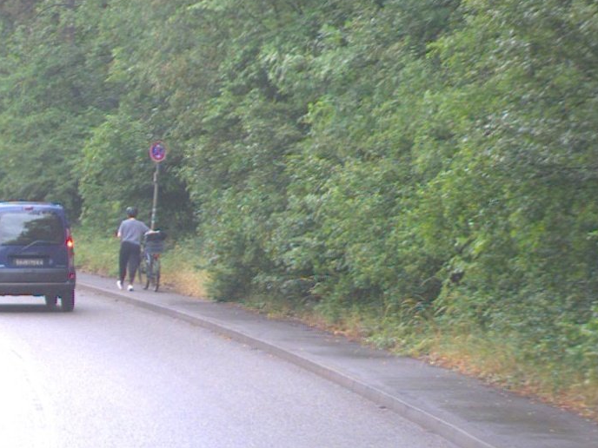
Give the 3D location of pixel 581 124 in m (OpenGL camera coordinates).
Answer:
(2.74, 0.96, -28.88)

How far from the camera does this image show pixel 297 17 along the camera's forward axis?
48.3 meters

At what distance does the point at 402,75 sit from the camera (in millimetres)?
38637

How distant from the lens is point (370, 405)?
91.0 feet

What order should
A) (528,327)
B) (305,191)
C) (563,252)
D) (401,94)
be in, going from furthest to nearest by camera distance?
(305,191) > (401,94) > (528,327) > (563,252)

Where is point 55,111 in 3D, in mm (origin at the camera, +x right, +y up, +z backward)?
(-6018, 2755, -74047)

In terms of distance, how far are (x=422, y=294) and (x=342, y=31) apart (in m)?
11.8

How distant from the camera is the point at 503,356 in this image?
1201 inches

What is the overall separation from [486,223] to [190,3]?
21.9 meters

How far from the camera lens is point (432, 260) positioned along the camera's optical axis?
35372 millimetres

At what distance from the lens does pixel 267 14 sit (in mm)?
49917

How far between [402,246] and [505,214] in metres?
7.48

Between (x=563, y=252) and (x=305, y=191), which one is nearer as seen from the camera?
(x=563, y=252)

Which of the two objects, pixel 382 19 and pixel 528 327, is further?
pixel 382 19

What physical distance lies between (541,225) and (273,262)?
15020 millimetres

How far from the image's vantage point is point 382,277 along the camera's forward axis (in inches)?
1625

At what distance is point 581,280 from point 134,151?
35600mm

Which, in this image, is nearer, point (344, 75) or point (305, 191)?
point (344, 75)

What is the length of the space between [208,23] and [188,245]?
7.16m

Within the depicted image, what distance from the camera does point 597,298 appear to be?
1154 inches

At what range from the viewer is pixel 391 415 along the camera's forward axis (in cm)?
2656

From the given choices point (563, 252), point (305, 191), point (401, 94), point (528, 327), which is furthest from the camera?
point (305, 191)

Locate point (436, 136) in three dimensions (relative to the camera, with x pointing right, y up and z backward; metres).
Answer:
(1.65, 1.03, -35.51)
